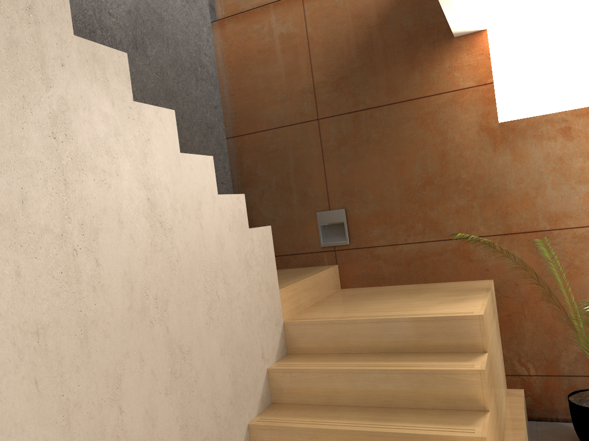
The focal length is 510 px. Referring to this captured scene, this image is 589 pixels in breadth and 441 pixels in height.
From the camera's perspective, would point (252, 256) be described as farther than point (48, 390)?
Yes

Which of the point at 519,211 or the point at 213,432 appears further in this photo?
the point at 519,211

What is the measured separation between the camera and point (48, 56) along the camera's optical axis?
1.58 metres

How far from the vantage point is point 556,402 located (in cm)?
321

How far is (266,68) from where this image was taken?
3.88 meters

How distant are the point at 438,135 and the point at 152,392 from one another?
2456 millimetres

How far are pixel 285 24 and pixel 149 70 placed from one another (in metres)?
1.12

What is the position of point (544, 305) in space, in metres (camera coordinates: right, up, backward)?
(1.57, -0.53, -3.20)

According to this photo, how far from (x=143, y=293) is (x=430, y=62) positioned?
2.50 metres

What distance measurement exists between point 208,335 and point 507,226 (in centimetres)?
209

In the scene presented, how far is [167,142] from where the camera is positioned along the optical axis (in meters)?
2.06

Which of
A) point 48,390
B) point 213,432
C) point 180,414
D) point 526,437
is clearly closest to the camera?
point 48,390

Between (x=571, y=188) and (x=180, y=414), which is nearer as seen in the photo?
(x=180, y=414)

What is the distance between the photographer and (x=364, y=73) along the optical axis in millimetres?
3579

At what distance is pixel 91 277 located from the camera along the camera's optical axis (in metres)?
1.63

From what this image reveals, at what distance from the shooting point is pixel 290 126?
12.6 ft

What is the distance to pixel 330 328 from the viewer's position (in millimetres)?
2720

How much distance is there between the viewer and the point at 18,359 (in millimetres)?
1372

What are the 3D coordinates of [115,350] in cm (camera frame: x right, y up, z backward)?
(-59, -43, -169)

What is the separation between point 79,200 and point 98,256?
194 millimetres

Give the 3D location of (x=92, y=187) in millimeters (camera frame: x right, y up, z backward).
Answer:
(-664, 109, -1679)

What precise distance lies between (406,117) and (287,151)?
913 millimetres

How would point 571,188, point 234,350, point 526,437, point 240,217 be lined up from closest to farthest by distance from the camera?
point 234,350, point 240,217, point 526,437, point 571,188
